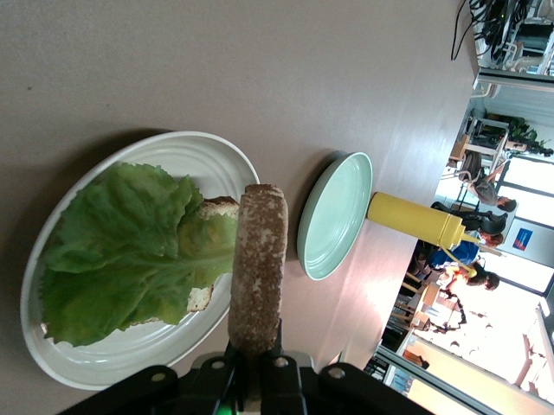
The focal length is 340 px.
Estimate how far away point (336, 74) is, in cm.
39.8
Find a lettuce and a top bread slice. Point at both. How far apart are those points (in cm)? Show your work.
Lettuce: at (130, 251), depth ≈ 20.2 cm
Top bread slice: at (257, 264), depth ≈ 12.4 cm
Offset across the image ≈ 8.2 cm
Depth offset = 20.2 − 12.4 = 7.8 cm
Straight-line distance = √(offset across the image² + depth offset²) = √(8.2² + 7.8²) = 11.3 cm
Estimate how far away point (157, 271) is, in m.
0.22
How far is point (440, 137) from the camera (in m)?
1.05
